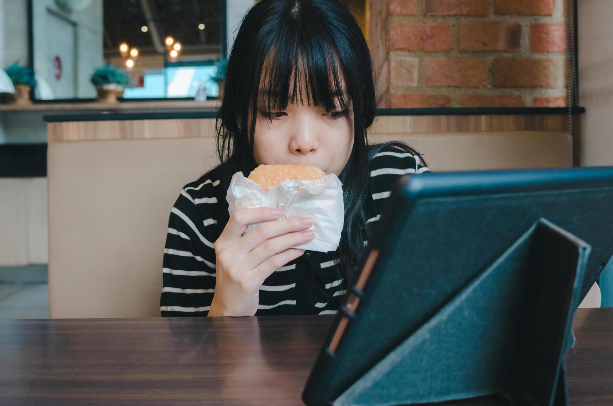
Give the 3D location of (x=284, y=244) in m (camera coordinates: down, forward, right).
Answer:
(0.07, 0.75, -0.04)

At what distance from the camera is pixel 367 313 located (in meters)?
0.30

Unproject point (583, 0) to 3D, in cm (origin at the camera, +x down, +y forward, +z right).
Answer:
(-65, 146, 89)

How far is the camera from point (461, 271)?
32 centimetres

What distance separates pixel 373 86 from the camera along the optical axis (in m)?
1.09

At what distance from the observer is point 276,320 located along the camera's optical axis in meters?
0.61

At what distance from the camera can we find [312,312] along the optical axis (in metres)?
1.03

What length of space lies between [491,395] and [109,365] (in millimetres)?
371

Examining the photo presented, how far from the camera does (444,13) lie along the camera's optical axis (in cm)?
166

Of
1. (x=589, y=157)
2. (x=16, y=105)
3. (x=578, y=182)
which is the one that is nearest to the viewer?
(x=578, y=182)

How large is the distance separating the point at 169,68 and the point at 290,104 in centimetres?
476

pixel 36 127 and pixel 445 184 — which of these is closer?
pixel 445 184

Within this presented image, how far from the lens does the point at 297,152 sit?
91cm

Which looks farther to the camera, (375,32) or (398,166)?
(375,32)

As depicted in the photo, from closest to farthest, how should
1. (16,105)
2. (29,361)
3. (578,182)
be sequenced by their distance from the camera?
1. (578,182)
2. (29,361)
3. (16,105)

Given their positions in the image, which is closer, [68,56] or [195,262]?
[195,262]

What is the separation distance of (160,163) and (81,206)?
27cm

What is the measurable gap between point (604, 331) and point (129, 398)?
538mm

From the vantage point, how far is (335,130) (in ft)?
3.05

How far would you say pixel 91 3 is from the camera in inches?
200

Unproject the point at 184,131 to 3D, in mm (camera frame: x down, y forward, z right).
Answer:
(-225, 1428, -384)

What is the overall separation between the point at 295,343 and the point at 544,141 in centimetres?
123

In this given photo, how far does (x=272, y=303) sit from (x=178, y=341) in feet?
1.74
